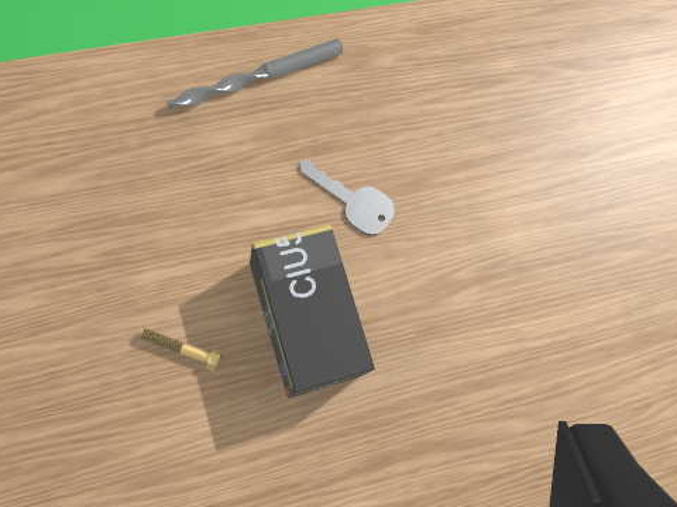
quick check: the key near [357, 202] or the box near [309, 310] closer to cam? box
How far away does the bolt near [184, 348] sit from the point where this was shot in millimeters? 373
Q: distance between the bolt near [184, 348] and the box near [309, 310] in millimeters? 69
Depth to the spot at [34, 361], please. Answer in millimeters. 369
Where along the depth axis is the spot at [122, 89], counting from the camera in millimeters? 408
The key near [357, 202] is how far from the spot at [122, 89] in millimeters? 139
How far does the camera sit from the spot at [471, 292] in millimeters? 409
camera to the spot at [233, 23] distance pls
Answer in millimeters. 427
